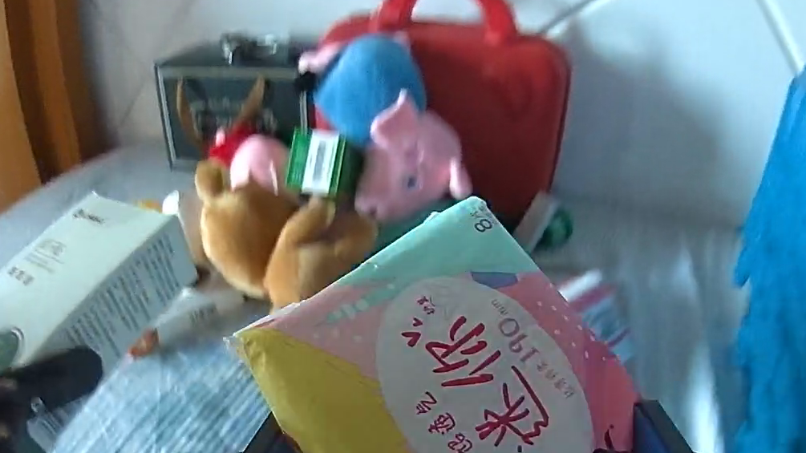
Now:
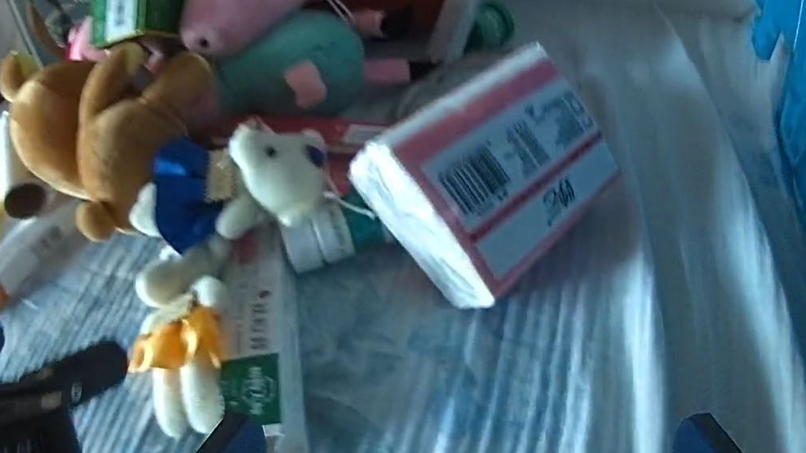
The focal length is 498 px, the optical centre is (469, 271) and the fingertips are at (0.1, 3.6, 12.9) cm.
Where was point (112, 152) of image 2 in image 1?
[310, 281]
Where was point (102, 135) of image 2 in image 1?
[303, 265]
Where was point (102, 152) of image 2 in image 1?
[302, 278]
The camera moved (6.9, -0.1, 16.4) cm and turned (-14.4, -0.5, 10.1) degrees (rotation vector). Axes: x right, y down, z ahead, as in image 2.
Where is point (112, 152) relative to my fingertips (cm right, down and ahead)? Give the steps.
In image 1: (310, 281)
Lens distortion: too large to triangulate
Estimated depth ≈ 21.8 cm
Right of the camera ≈ -19.8 cm
Down from the camera ≈ -6.6 cm
Offset = (right, down, depth) - fingertips = (-19.8, -6.6, 21.8) - (0.1, 3.6, 12.9) = (-19.9, -10.2, 8.9) cm
Would closing now pinch that exact spot? no
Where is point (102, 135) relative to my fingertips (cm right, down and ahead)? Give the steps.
In image 1: (303, 265)
Lens distortion: too large to triangulate
Estimated depth ≈ 21.7 cm
Right of the camera ≈ -20.8 cm
Down from the camera ≈ -7.7 cm
Offset = (right, down, depth) - fingertips = (-20.8, -7.7, 21.7) - (0.1, 3.6, 12.9) = (-20.9, -11.3, 8.8) cm
Would closing now pinch that exact spot? no
